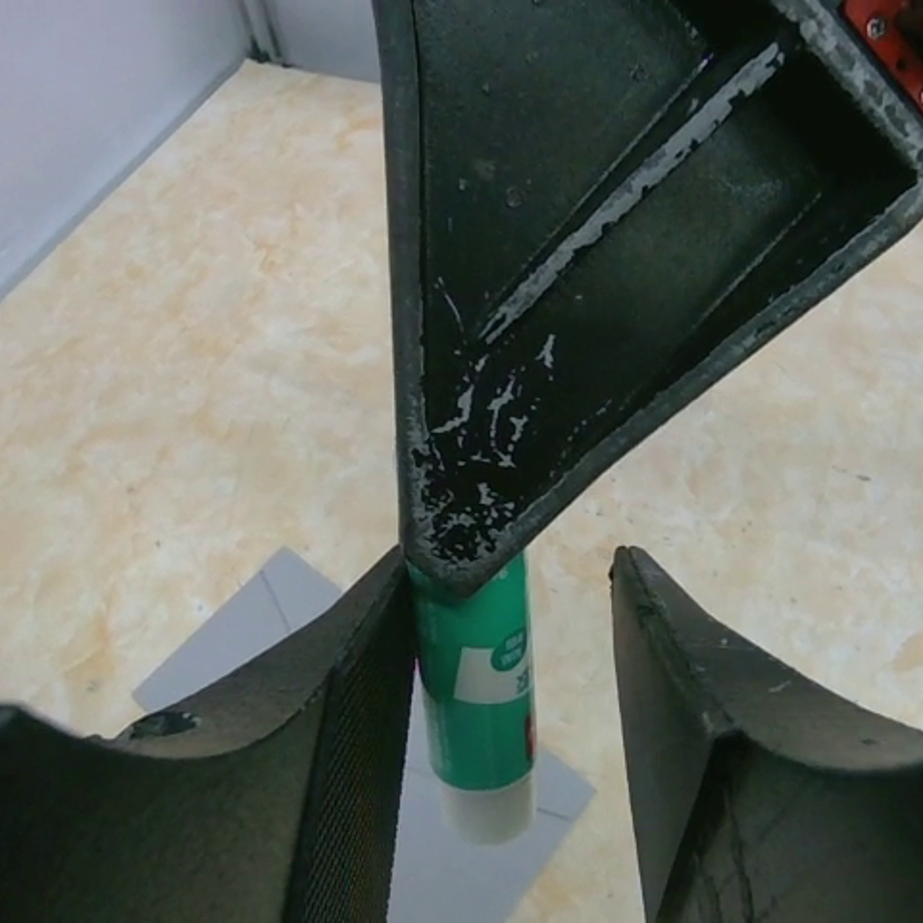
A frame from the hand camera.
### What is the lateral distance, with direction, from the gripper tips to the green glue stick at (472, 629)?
0.007 m to the left

